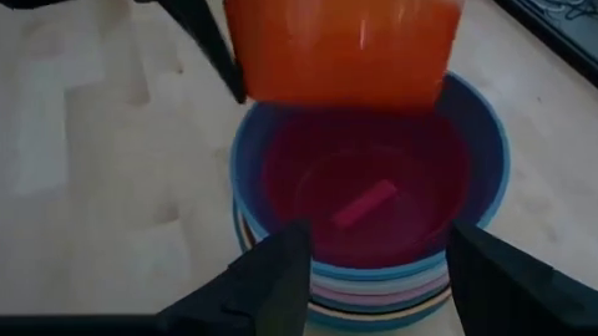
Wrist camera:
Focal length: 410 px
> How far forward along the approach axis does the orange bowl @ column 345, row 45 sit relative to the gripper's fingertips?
Approximately 8.2 centimeters
